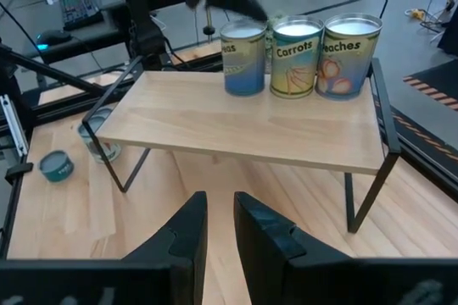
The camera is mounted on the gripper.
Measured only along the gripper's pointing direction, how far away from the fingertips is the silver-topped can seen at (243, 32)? 33.2 cm.
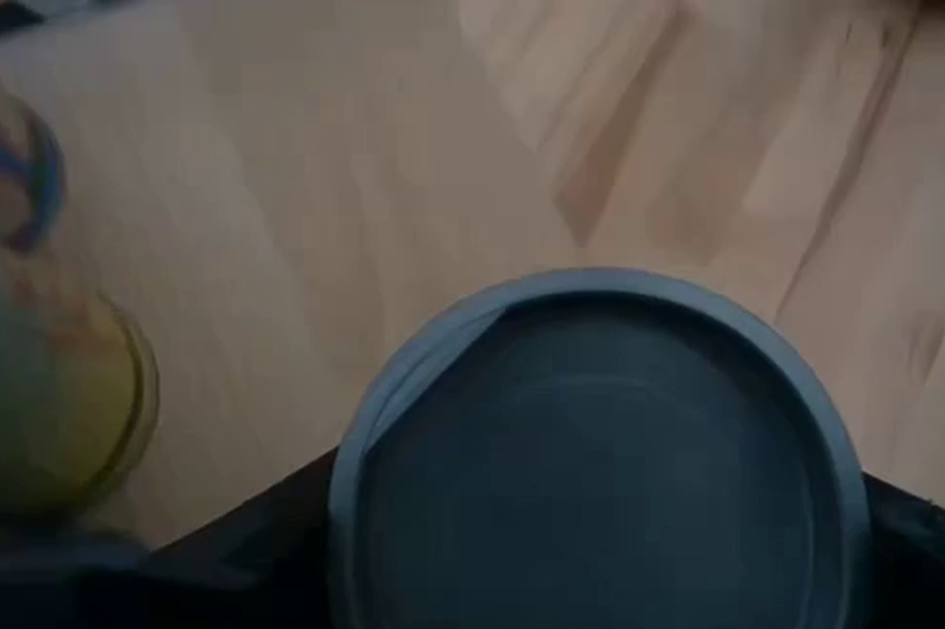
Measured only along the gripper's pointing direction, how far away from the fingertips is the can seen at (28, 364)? 1.2 cm.
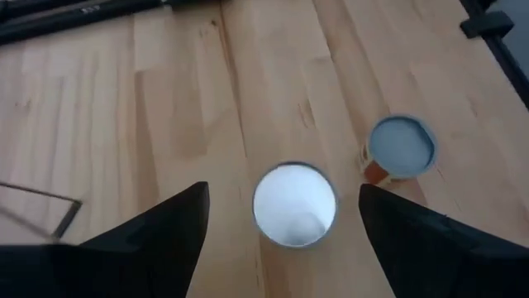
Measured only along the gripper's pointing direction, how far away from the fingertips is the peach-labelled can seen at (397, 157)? 14.3 cm.
